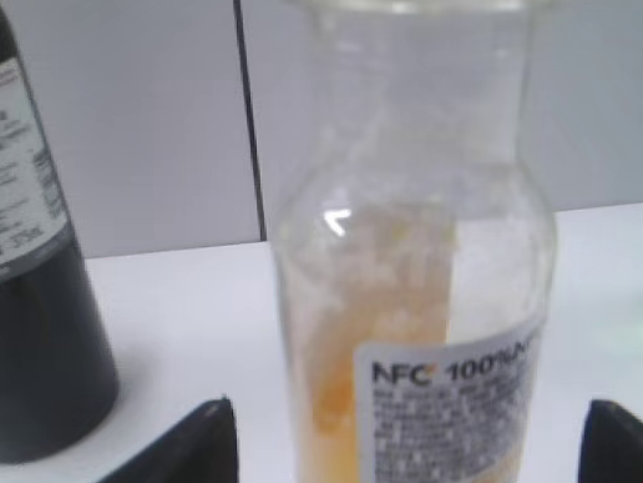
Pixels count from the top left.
Q1. how much left or right till im lined up with the wine bottle
(Unit: m) Answer in JSON. Use signs: + is right.
A1. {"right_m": -0.122}

Q2. Forward distance along the tool axis, fingertips to the wine bottle, in m? Answer in JSON.
A2. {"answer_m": 0.088}

